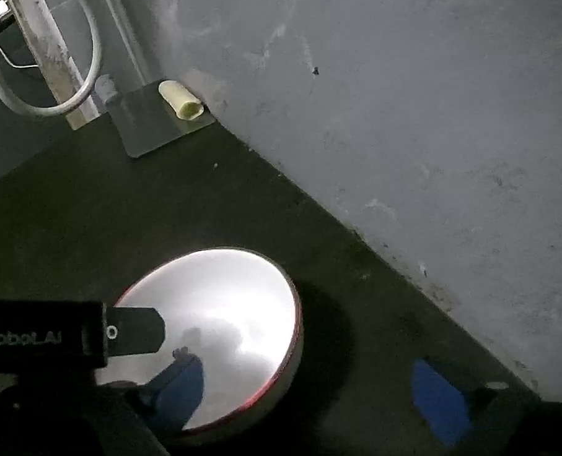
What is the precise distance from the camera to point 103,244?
0.308 meters

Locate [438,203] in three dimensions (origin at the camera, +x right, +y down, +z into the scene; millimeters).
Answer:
(57, -9, 160)

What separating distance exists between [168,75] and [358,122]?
1.258 ft

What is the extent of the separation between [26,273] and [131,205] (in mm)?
99

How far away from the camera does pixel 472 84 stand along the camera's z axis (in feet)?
0.368

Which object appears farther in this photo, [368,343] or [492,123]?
[368,343]

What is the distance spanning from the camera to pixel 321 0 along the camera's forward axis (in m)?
0.155

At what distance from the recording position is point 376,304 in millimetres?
203

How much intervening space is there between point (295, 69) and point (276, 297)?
106 millimetres

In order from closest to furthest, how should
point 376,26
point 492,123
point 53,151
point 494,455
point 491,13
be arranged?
1. point 494,455
2. point 491,13
3. point 492,123
4. point 376,26
5. point 53,151

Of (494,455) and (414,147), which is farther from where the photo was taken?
(414,147)

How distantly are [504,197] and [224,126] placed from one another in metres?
0.293

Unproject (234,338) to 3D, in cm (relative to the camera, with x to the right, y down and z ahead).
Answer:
(-2.0, 4.7, 19.2)

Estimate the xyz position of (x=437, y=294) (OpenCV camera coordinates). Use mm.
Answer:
(69, 29, 194)

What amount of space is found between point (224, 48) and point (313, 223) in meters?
0.129

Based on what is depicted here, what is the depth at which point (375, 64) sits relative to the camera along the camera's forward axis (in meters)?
0.148

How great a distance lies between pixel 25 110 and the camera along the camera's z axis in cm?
58.9

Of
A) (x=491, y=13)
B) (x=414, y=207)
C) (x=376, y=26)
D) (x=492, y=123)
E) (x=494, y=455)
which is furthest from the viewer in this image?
(x=414, y=207)

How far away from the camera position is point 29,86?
39.12 inches

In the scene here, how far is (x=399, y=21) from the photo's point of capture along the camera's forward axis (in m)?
0.124

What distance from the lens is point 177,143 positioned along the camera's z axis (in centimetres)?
39.0

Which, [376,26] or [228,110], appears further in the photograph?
[228,110]

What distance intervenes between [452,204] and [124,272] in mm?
204
